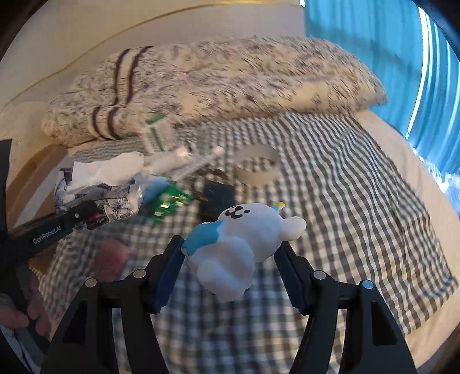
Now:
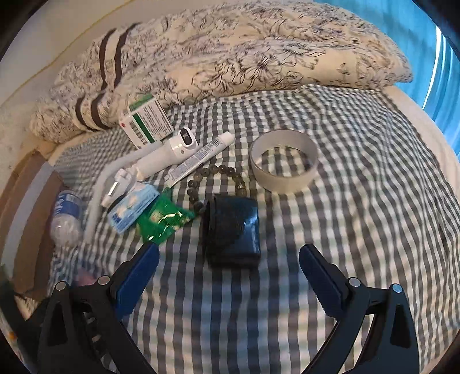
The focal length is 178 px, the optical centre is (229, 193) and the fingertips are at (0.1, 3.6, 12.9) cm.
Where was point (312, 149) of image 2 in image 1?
[278, 159]
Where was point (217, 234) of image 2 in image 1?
[207, 210]
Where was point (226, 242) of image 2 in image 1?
[213, 214]
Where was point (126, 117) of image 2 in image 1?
[144, 128]
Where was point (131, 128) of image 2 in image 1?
[147, 137]
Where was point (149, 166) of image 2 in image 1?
[159, 167]
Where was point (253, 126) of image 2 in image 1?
[238, 143]
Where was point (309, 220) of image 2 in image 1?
[271, 201]
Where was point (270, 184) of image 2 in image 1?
[246, 179]
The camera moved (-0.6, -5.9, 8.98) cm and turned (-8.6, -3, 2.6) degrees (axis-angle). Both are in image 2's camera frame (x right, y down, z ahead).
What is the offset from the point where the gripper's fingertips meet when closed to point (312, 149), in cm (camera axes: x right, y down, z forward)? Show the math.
In image 1: (278, 159)
Lens distortion: too large to triangulate
Depth by eye ~ 20.0 cm
Right of the camera ~ 10.3 cm
Down from the camera ~ -5.4 cm
Offset = (right, down, depth) - fingertips = (10.3, -5.4, 20.0) - (0.1, 3.6, 12.9) = (10.2, -9.0, 7.1) cm
Between the fingers? no
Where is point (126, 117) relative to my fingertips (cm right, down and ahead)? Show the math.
In image 1: (144, 128)
Lens distortion: too large to triangulate
Depth by eye ~ 24.6 cm
Right of the camera ~ -17.6 cm
Down from the camera ~ -12.9 cm
Offset = (right, down, depth) - fingertips = (-17.6, -12.9, 24.6) - (0.1, 3.6, 12.9) = (-17.7, -16.5, 11.7) cm
Between the fingers? no
